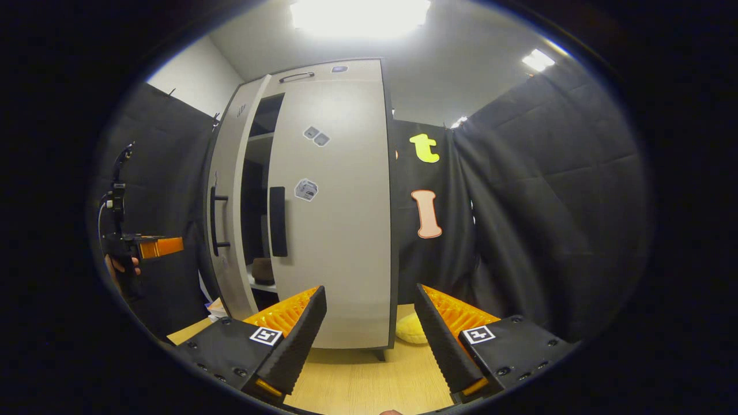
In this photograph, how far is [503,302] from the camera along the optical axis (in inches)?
23.53

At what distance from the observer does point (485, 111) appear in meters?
0.751

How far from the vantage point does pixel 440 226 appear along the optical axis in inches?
39.60

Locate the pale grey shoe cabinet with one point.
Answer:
(334,230)

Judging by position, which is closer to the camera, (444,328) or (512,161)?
(444,328)

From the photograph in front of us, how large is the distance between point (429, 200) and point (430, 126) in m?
0.618

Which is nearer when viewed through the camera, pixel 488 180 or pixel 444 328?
pixel 444 328

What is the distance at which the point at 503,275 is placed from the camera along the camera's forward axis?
2.138ft

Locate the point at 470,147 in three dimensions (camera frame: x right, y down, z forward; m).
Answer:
(0.613, -0.443, 0.929)

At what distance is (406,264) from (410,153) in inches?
30.38

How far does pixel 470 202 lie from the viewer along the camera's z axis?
37.64 inches

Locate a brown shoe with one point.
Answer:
(263,270)

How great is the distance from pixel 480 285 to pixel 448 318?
97.4 centimetres

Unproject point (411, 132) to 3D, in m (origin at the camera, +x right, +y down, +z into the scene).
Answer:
(0.290, -0.614, 1.121)

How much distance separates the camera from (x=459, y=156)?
1.038 meters

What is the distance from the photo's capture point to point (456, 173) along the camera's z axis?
1.018 metres

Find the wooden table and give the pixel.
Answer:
[357,380]

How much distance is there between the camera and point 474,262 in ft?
2.964

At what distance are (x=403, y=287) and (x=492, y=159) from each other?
92.5 cm
